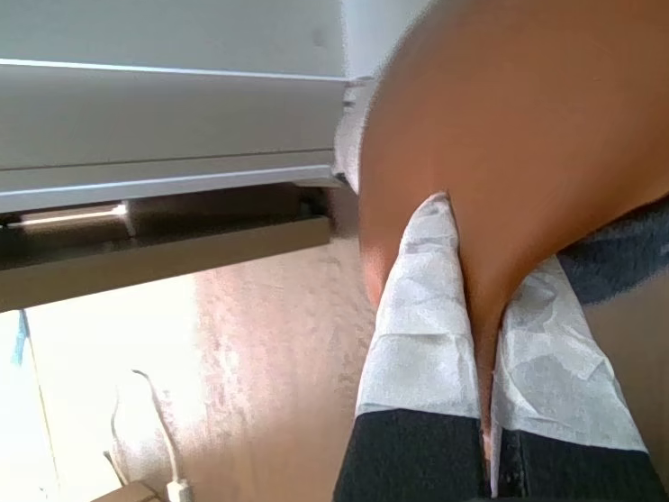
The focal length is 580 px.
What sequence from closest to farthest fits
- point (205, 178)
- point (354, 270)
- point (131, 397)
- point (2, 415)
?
point (205, 178)
point (354, 270)
point (131, 397)
point (2, 415)

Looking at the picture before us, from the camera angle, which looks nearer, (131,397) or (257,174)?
(257,174)

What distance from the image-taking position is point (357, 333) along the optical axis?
0.911 meters

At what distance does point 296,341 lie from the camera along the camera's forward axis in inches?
40.82

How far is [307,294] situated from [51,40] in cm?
56.8

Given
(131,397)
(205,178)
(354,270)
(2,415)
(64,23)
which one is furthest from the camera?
(2,415)

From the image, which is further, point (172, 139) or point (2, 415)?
point (2, 415)

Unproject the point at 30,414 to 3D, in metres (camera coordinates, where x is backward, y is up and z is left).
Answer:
(-2.393, -0.625, 1.152)

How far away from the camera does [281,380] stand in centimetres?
109.2

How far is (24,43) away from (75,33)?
4.1cm

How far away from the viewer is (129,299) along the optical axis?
1.549m

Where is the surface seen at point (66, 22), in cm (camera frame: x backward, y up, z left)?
(-52.2, 19.3, 22.3)

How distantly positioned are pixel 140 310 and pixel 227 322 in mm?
402

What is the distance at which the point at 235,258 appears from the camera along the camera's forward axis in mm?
797

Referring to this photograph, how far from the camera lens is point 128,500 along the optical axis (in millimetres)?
1576

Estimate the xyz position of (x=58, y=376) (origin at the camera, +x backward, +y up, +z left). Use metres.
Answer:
(-2.103, -0.424, 0.924)

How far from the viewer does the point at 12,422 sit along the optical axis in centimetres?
261.5

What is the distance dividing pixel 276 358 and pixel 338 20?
0.622 metres

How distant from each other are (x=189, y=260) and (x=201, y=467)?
2.707 feet

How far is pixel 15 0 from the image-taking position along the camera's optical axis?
1.635 ft

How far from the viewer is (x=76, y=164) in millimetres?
557

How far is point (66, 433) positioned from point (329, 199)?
5.582 feet

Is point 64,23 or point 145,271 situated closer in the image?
point 64,23
